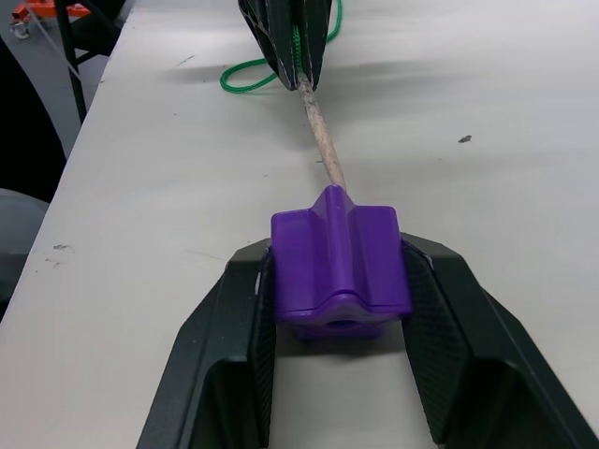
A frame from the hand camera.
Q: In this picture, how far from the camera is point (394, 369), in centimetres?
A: 8.8 centimetres.
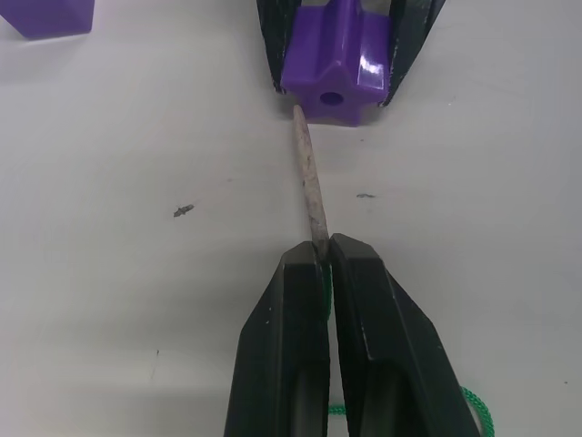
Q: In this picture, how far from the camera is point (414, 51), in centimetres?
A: 10.8 centimetres.
